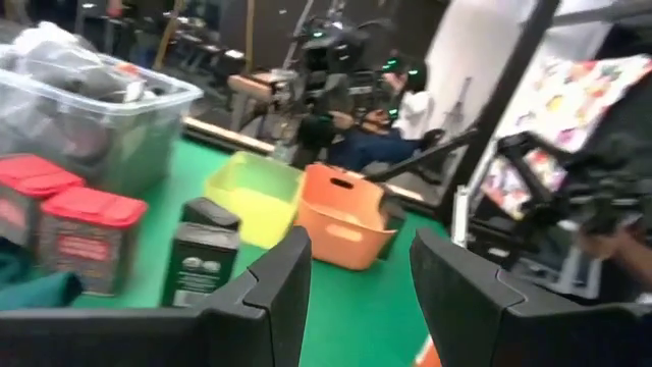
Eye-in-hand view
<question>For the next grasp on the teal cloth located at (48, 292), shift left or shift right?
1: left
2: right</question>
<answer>1</answer>
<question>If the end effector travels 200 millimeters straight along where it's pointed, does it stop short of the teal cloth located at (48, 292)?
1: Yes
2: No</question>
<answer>2</answer>
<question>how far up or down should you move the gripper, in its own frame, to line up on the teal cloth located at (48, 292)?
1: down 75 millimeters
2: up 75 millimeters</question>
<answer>1</answer>
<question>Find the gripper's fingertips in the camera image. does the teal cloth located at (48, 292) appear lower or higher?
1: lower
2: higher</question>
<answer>1</answer>
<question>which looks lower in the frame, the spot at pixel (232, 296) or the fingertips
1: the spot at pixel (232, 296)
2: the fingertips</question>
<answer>1</answer>
